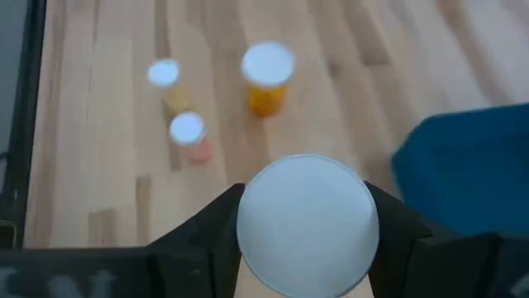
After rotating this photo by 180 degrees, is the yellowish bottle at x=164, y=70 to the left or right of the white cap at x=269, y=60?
Right
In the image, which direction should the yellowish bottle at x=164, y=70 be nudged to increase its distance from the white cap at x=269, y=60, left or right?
Left
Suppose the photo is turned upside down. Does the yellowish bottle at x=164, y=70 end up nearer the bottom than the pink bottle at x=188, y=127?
Yes
